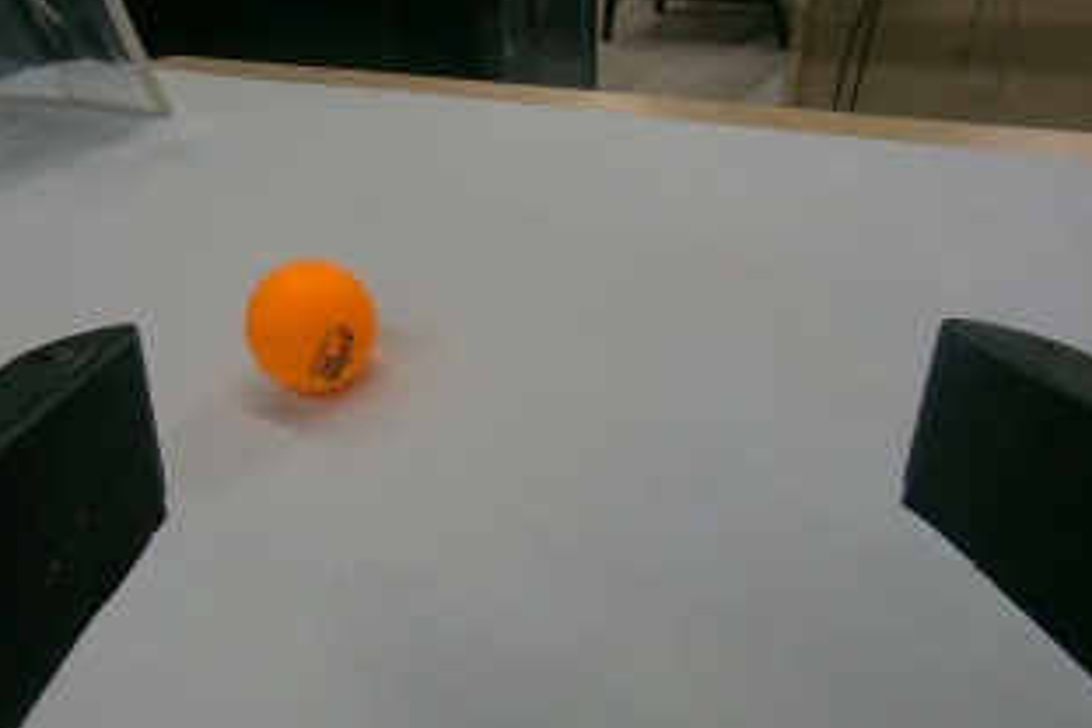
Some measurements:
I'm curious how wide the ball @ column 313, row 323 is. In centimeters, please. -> 3.8
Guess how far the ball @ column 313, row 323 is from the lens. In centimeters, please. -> 21.8
